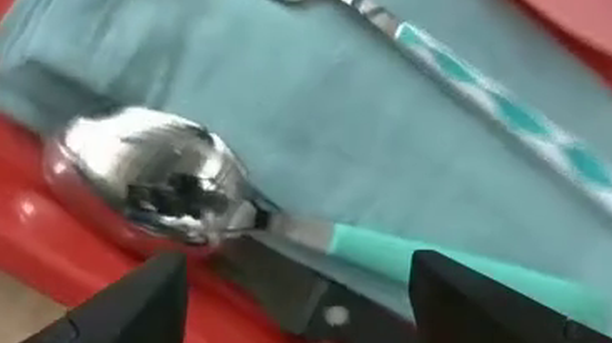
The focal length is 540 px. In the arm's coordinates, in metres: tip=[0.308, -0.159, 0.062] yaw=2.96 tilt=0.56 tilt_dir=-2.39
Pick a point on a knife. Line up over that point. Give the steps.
Knife: pixel (304, 297)
Spot straight below the gripper: (226, 265)
Error right in the picture ≈ 0.024 m
Error up in the picture ≈ -0.010 m
Picture right, in the arm's axes = (cos(yaw), sin(yaw)) = (cos(2.96), sin(2.96)) = (-0.984, 0.181)
Picture up, in the arm's axes = (-sin(yaw), cos(yaw)) = (-0.181, -0.984)
Move = error right × picture right + error up × picture up = 0.024 × (-0.984, 0.181) + (-0.010) × (-0.181, -0.984) = (-0.022, 0.014) m
New position = tip + move = (0.308, -0.159) + (-0.022, 0.014) = (0.286, -0.145) m
Length of the move = √((-0.022)² + 0.014²) = 0.026 m
Lined up already (within 0.02 m)? 0.026 ≥ 0.02, so no
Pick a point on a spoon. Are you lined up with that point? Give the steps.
Spoon: pixel (157, 185)
Spot straight below the gripper: (226, 265)
Error right in the picture ≈ -0.022 m
Error up in the picture ≈ 0.022 m
Picture right, in the arm's axes = (cos(yaw), sin(yaw)) = (cos(2.96), sin(2.96)) = (-0.984, 0.181)
Picture up, in the arm's axes = (-sin(yaw), cos(yaw)) = (-0.181, -0.984)
Move = error right × picture right + error up × picture up = -0.022 × (-0.984, 0.181) + 0.022 × (-0.181, -0.984) = (0.018, -0.026) m
New position = tip + move = (0.308, -0.159) + (0.018, -0.026) = (0.326, -0.185) m
Length of the move = √(0.018² + (-0.026)²) = 0.032 m
Lined up (within 0.02 m)? 0.032 ≥ 0.02, so no
